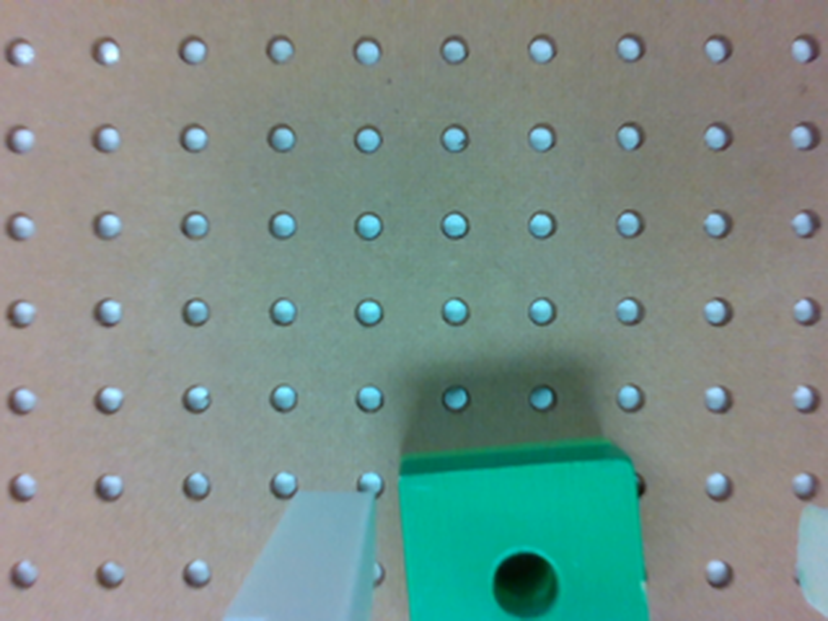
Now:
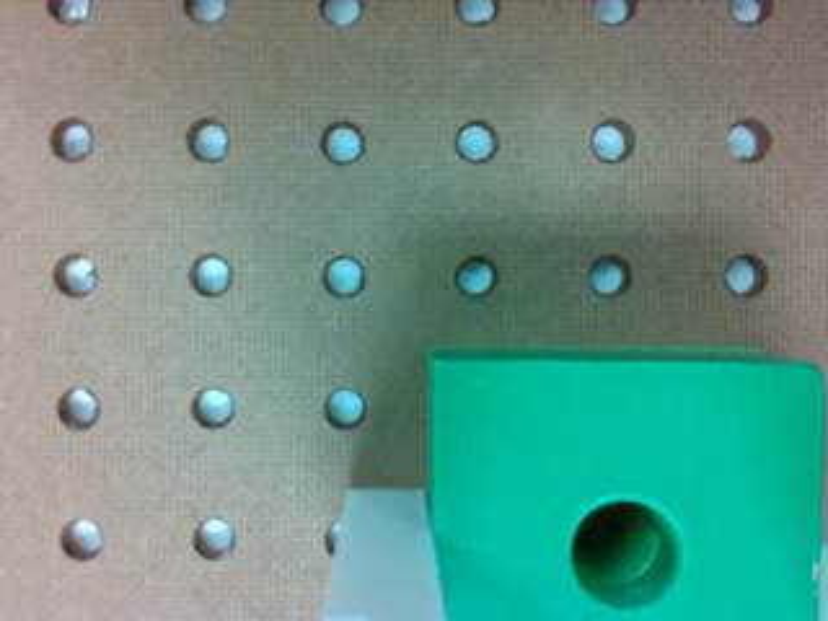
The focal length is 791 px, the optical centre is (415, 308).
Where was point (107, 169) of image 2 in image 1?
[217, 331]
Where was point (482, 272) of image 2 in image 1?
[460, 394]
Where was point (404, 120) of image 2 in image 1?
[409, 298]
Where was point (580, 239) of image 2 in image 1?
[523, 374]
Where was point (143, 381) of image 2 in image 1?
[239, 468]
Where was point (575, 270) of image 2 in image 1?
[520, 394]
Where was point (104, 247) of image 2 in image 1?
[215, 381]
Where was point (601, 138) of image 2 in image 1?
[535, 310]
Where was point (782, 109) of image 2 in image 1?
[652, 292]
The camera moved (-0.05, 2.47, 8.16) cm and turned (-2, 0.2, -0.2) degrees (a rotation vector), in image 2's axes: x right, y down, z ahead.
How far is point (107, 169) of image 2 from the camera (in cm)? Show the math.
Same point in image 1: (217, 331)
Lens distortion: small
Corrected for the turn = (217, 331) rotated by (2, -0.2, 0.2) degrees = (214, 303)
Shift in y = 303 − 169 = 134 px
Pixels from centre = 303 − 308 = -5 px
Depth = (focal length × move down − pixels from centre × move ahead) ÷ shift = (791 × 2.47 − (-5) × 8.16) ÷ 134 = (1953.77 − (-40.8)) ÷ 134 = 1994.57 ÷ 134 = 14.9 cm
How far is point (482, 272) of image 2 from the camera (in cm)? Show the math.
Same point in image 1: (460, 394)
Lens distortion: small
Corrected for the turn = (460, 394) rotated by (2, -0.2, 0.2) degrees = (457, 366)
Shift in y = 366 − 272 = 94 px
Pixels from centre = 366 − 308 = 58 px
Depth = (focal length × move down − pixels from centre × move ahead) ÷ shift = (791 × 2.47 − 58 × 8.16) ÷ 94 = (1953.77 − 473.28) ÷ 94 = 1480.49 ÷ 94 = 15.7 cm
